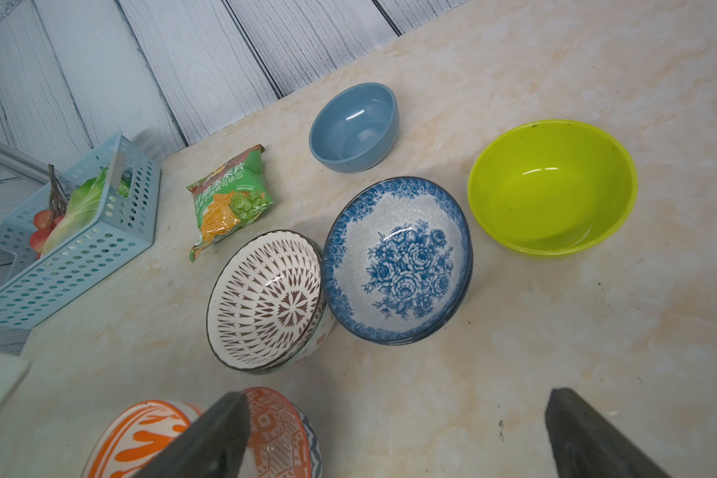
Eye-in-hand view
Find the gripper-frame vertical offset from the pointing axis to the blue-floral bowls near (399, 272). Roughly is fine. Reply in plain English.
The up/down offset of the blue-floral bowls near (399, 272) from the tool axis, in gripper coordinates, is 7 cm down.
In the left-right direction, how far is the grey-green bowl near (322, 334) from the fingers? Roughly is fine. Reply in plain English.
Compared with the fingertips, the grey-green bowl near (322, 334) sits off to the side by 6 cm to the left.
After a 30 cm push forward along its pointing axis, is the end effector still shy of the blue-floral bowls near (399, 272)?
No
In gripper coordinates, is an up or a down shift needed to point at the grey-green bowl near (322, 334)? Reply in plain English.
In the gripper frame, the vertical direction toward the grey-green bowl near (322, 334) is down.
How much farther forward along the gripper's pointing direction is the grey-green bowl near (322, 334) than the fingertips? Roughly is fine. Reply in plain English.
Along where the gripper points, the separation between its tips and the grey-green bowl near (322, 334) is 12 cm.
